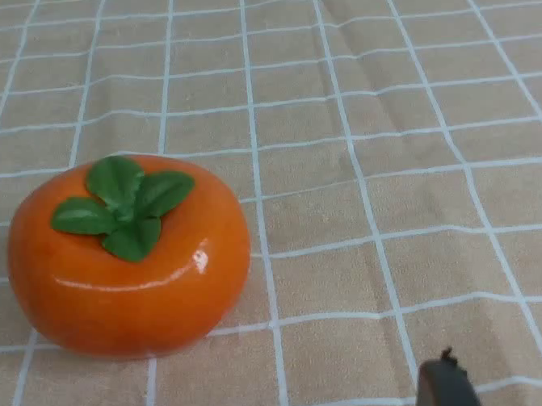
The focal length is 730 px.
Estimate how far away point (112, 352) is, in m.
0.256
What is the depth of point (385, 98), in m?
0.394
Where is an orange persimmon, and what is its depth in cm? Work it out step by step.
Position in the image: (125, 270)
Opposite edges: (7, 256), (249, 256)
Span in the image = 249 − 7 = 242 px
True span ≈ 8.6 cm
Depth = focal length × true span / span in the image = 730 × 8.6 / 242 = 25.9 cm
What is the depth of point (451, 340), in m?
0.272
